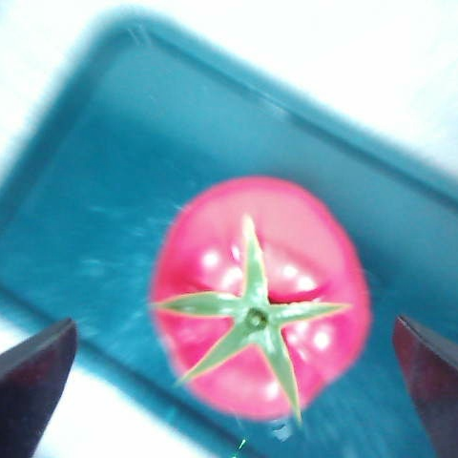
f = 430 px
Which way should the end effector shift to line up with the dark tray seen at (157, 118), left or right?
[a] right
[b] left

[b]

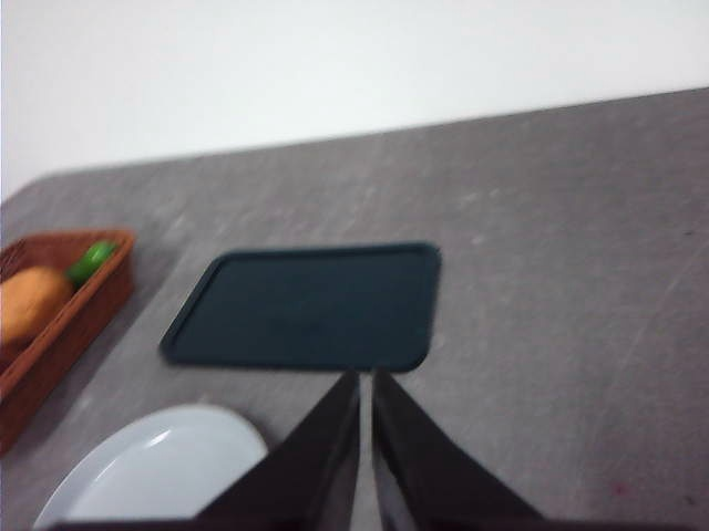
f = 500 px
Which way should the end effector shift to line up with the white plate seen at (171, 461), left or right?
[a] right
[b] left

[b]

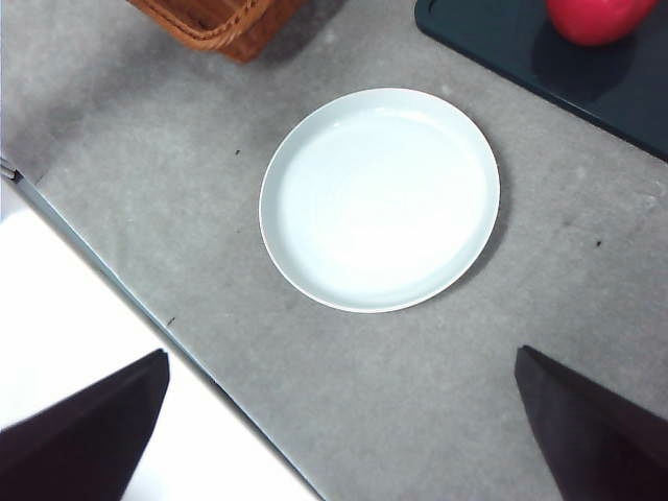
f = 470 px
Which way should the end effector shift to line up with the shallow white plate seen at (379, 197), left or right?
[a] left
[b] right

[b]

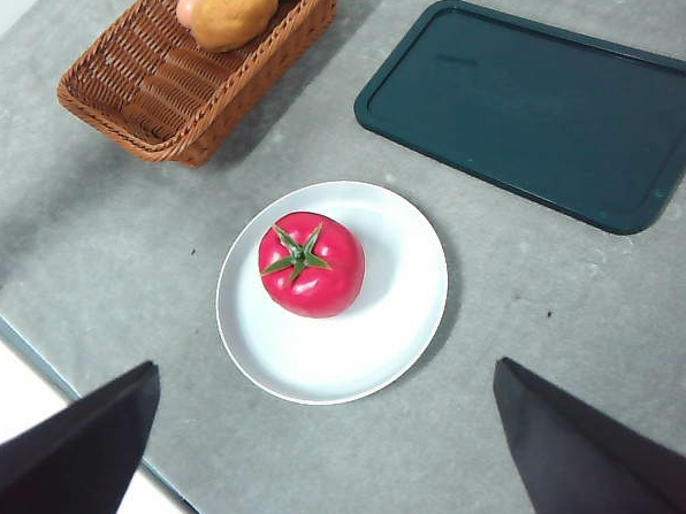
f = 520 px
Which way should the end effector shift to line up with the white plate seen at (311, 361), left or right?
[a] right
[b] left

[b]

